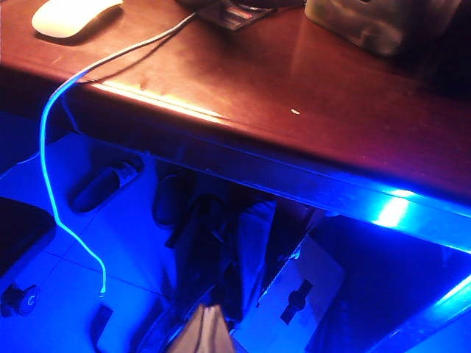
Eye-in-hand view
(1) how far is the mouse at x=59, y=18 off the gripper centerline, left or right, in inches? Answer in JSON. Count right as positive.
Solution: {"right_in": -7.3}
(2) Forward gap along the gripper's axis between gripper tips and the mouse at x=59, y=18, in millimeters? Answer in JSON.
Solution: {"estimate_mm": 324}
